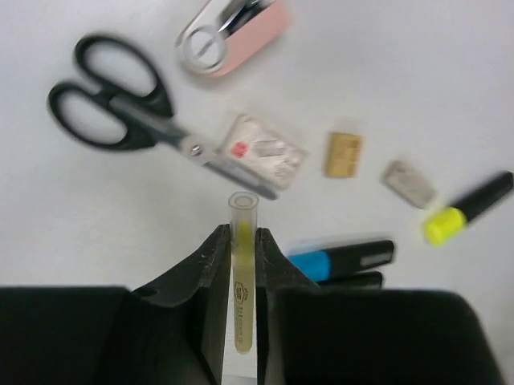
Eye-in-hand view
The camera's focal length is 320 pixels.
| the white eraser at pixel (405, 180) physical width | 0.025 metres |
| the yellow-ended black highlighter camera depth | 0.289 metres |
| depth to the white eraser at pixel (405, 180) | 0.259 metres |
